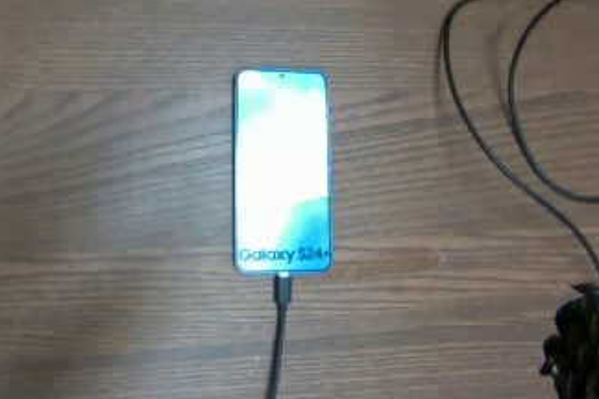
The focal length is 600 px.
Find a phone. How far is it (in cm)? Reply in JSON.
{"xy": [281, 96], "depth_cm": 47.9}
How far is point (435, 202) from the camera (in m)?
0.496
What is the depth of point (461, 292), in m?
0.487
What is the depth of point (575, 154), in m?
0.526
